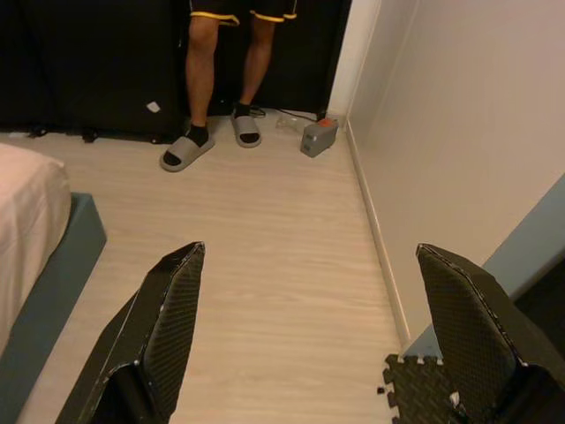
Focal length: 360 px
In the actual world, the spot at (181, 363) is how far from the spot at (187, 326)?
Around 0.9 cm.

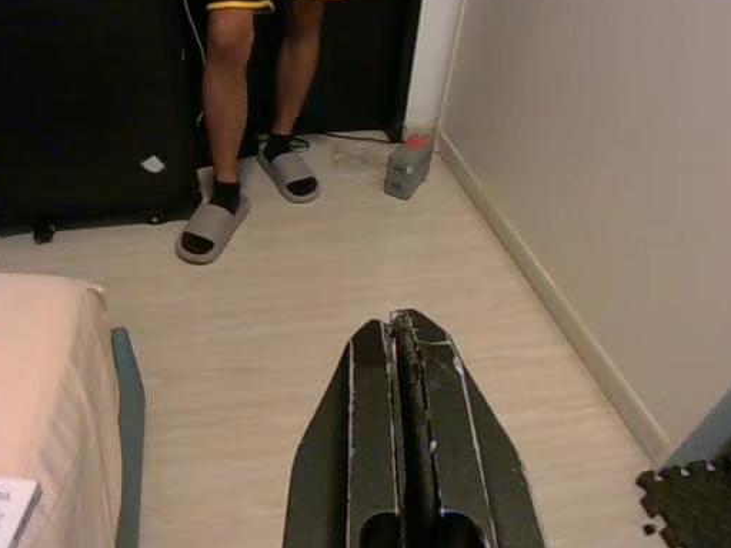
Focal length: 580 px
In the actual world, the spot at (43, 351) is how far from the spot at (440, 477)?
Around 67.1 cm.

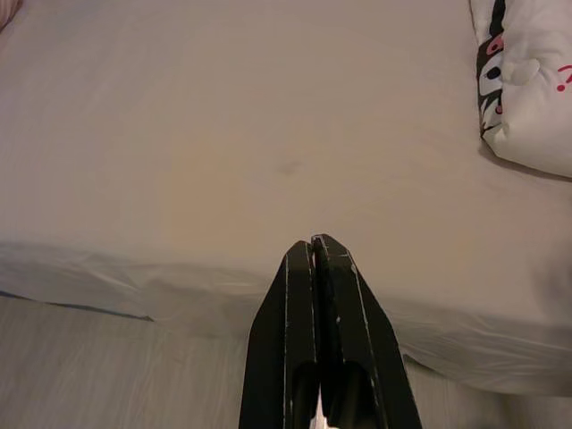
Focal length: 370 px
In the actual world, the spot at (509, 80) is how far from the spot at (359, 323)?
Around 47.5 cm.

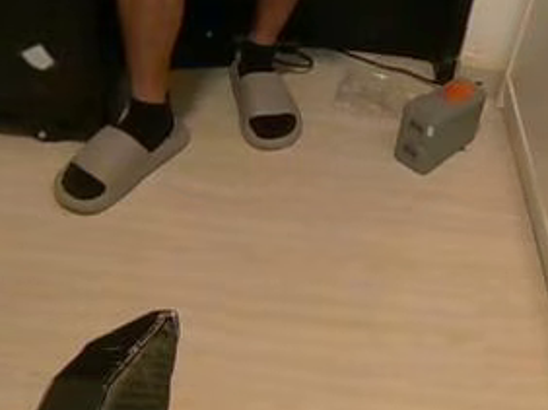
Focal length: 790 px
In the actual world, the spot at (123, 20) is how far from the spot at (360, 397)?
Around 65.6 cm.

